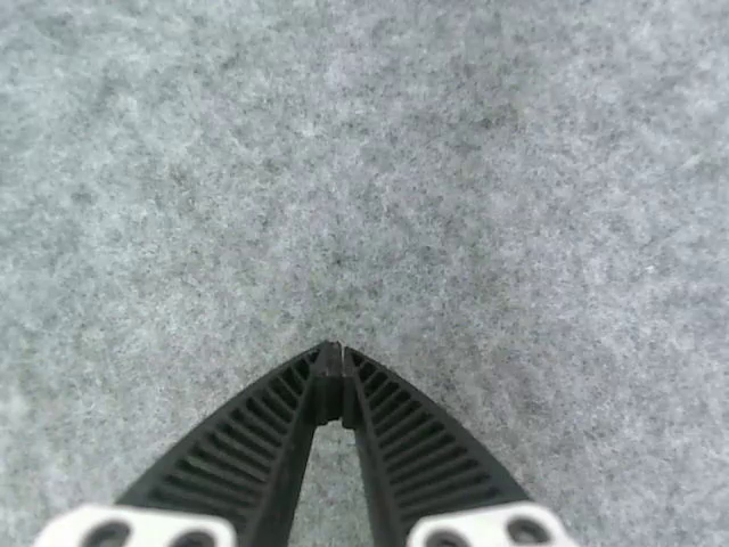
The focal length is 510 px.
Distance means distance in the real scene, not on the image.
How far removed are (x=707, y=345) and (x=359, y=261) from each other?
9.7cm

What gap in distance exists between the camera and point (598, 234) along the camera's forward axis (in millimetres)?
142

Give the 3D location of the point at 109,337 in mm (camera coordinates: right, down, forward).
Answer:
(-72, 17, 140)

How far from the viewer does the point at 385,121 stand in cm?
14.6

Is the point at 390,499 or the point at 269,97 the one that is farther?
the point at 269,97

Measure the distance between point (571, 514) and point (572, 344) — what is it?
44 millimetres

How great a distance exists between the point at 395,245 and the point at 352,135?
0.034 metres

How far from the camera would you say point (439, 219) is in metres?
0.143

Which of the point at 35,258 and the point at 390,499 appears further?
the point at 35,258

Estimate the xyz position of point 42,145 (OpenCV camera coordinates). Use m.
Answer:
(-0.095, -0.037, 0.147)

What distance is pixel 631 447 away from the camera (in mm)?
135

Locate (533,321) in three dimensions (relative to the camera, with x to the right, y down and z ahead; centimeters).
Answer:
(4.3, 1.3, 14.0)

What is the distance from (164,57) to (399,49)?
2.67 inches

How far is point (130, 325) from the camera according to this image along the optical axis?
0.141 metres

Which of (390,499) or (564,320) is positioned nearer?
(390,499)

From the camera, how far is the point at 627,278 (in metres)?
0.141

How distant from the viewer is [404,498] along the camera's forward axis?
0.261 ft

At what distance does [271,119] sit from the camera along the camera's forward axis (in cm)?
14.7

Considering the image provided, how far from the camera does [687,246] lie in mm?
142

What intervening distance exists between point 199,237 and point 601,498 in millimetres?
128

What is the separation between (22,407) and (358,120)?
12.1 cm
